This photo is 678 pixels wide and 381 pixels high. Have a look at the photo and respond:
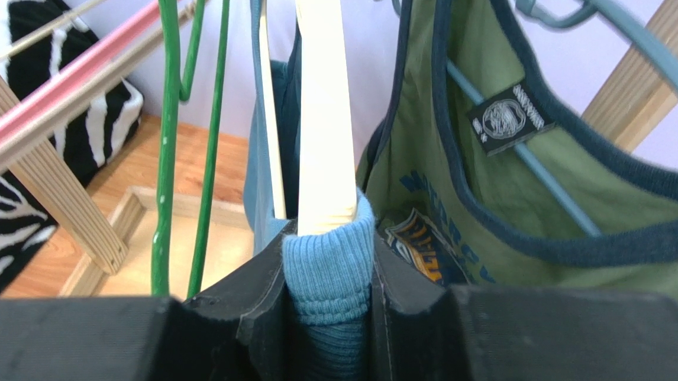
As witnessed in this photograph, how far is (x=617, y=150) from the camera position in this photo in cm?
20.0

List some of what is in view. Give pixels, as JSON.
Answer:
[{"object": "cream hanger", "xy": [321, 109]}]

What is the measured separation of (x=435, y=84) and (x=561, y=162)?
116mm

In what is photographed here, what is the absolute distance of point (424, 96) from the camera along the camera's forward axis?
339 millimetres

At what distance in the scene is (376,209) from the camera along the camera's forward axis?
49.8cm

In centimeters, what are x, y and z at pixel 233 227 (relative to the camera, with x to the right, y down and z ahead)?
(-17.9, 6.3, 64.6)

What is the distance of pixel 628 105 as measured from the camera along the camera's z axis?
23.0 centimetres

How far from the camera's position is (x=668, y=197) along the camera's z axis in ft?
0.598

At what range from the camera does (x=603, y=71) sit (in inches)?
18.74

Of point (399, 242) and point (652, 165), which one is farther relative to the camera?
point (399, 242)

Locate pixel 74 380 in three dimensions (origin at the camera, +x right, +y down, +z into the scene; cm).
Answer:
(-2.1, 1.5, 3.0)

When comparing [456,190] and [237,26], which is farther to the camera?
[237,26]

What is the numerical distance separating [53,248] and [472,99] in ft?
2.213

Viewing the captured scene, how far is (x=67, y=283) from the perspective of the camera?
1.734 ft

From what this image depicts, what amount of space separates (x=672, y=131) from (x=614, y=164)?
17.25 inches

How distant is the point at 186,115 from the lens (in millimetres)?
776

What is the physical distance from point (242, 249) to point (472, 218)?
414 mm

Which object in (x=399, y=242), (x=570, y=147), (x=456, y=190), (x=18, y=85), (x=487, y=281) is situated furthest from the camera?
(x=18, y=85)
